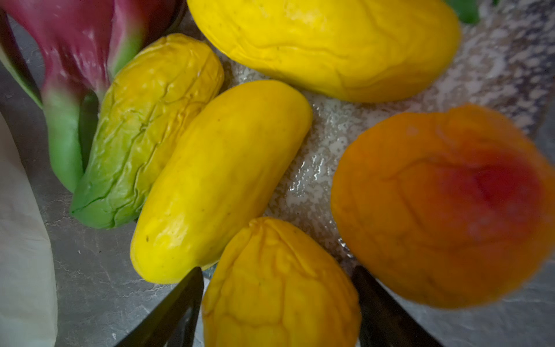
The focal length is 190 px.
relative depth the spot at (274,210) wrt the spot at (158,165) = 25 millimetres
real distance the spot at (205,333) to the spot at (158,165) = 77 millimetres
depth at the spot at (316,121) = 120 millimetres
farther from camera (the spot at (101,118) vs the spot at (265,20)) = the spot at (101,118)
the spot at (205,333) distance to camera = 70 millimetres
